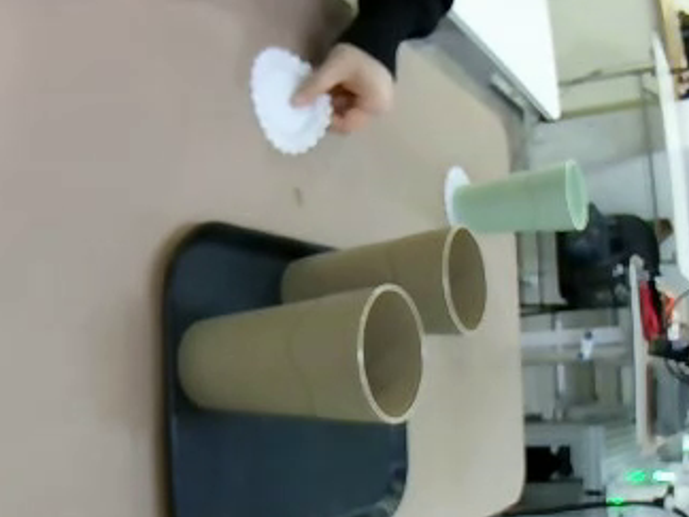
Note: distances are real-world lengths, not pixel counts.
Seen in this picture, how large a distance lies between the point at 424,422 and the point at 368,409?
0.41m

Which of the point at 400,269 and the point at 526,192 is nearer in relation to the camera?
the point at 400,269

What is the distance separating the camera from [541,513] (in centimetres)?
247.8

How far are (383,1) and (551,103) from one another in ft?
2.52

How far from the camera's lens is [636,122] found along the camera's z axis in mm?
3968

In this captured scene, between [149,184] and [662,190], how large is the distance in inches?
152.16

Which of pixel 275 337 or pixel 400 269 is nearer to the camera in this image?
pixel 275 337

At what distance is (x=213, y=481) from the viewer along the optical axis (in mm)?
549

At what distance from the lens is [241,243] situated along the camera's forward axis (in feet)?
1.97

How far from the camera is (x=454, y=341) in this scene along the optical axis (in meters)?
0.93

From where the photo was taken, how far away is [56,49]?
45.8 cm

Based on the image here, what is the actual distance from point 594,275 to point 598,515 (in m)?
1.19

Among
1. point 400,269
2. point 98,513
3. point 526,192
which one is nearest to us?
point 98,513

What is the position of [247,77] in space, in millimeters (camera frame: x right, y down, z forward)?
(-80, -151, 628)

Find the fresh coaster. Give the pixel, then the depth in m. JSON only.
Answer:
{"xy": [286, 101], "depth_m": 0.669}

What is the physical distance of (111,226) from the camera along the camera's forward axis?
19.37 inches

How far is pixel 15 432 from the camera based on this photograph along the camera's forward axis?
1.353 feet

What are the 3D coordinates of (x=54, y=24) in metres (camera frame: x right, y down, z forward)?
(-0.184, -0.152, 0.456)
